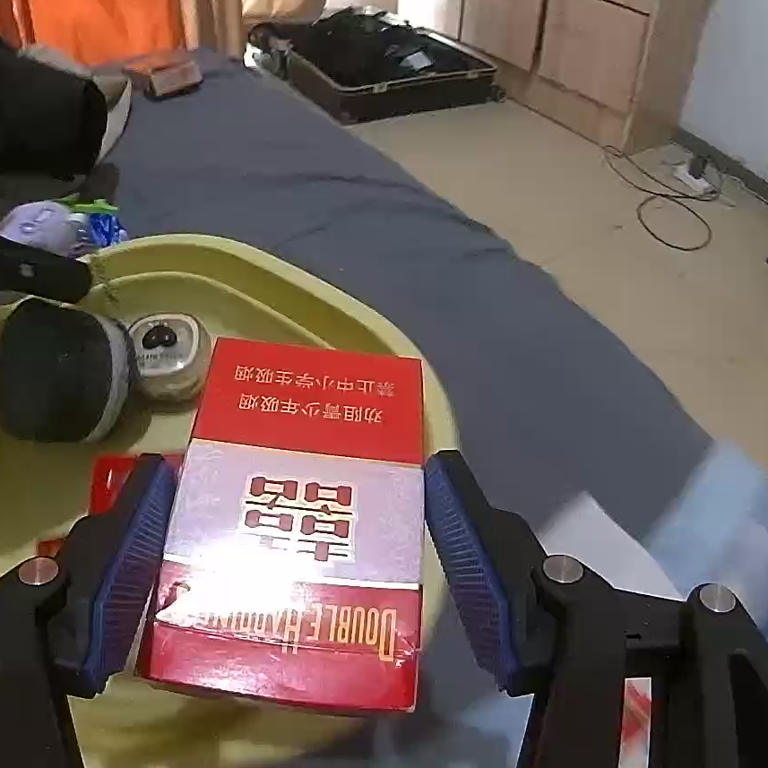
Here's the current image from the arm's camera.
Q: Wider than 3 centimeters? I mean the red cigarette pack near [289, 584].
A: yes
